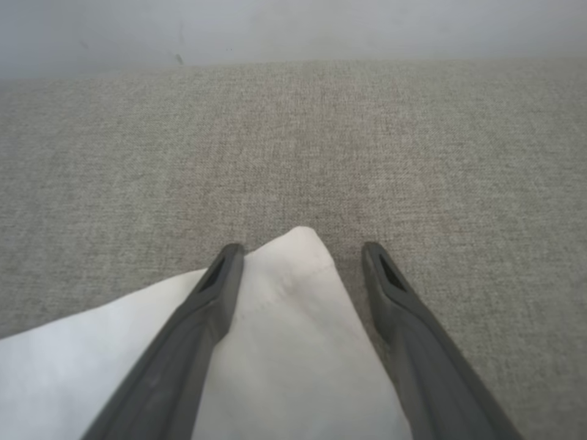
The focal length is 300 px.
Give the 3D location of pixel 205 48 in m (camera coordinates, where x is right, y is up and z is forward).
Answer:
(-0.073, 0.142, 0.250)

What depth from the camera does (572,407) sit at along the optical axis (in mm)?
89

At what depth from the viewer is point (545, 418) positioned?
87 millimetres

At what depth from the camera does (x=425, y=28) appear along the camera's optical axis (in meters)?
0.216

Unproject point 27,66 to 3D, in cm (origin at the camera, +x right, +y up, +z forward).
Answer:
(-22.5, 13.0, 25.4)

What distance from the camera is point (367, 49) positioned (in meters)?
0.230

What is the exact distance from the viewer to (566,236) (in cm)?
12.3

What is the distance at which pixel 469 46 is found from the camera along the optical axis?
0.229 meters

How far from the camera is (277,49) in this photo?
0.239 m

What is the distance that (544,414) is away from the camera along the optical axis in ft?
0.287

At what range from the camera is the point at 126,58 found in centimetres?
25.7
